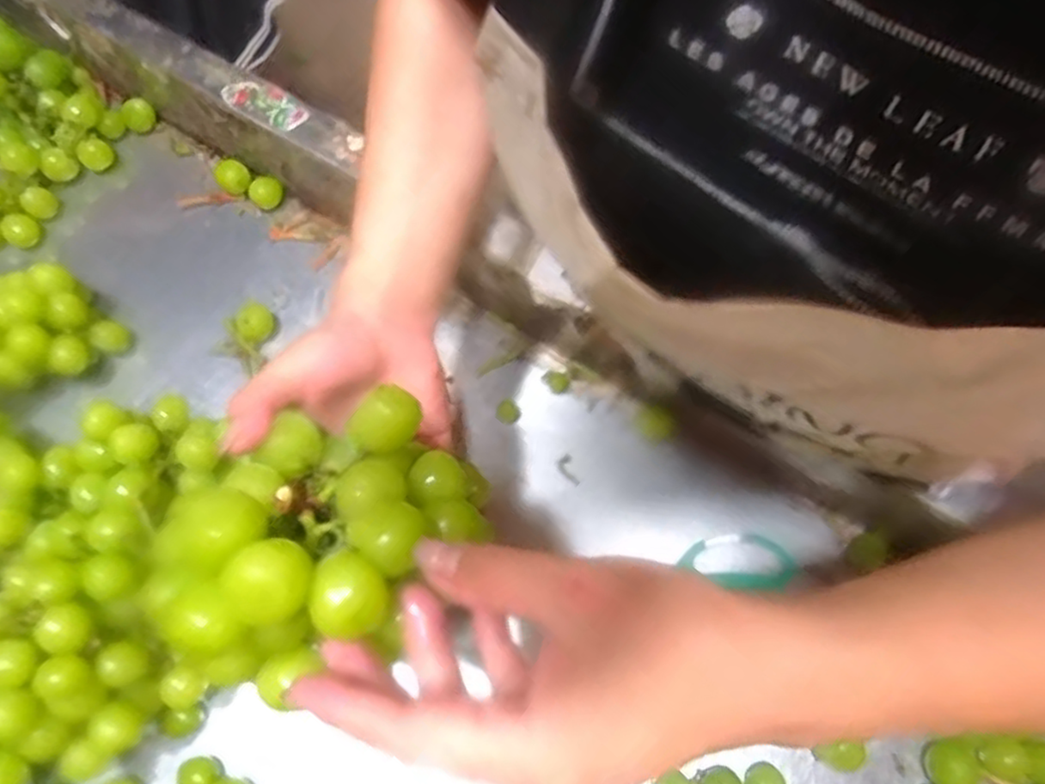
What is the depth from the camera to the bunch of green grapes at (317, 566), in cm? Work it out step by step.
Edge pixels: (172, 653), (470, 465)
Physical size across the line of sight ≈ 13.5 cm
Size in the image = √((470 − 172)² + (653 − 465)²) = 352 px
Focal length ≈ 680 px
Distance = focal length × physical size / size in the image = 680 × 13.5 / 352 = 26.1 cm
